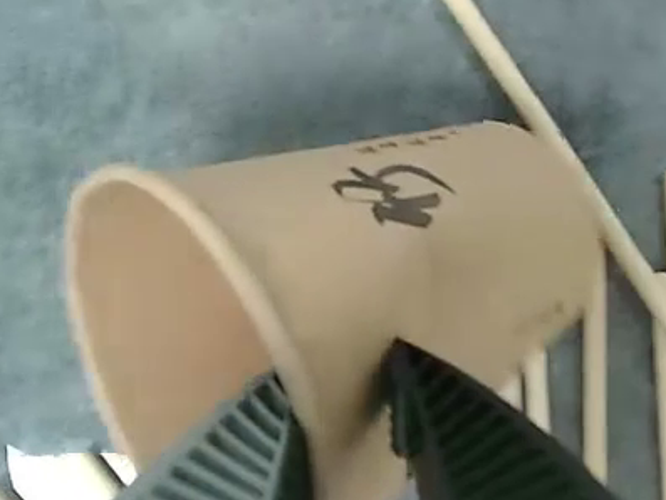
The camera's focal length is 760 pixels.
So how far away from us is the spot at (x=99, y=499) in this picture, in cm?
I'd estimate 19.9 cm.
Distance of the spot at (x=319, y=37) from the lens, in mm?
About 192 mm.
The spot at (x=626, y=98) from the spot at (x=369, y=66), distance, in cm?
Roughly 6.7 cm in a straight line.
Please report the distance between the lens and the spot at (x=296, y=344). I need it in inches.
I'd say 4.2 in.
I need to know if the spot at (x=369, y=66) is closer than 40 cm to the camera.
yep
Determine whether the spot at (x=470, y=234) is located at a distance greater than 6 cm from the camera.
yep
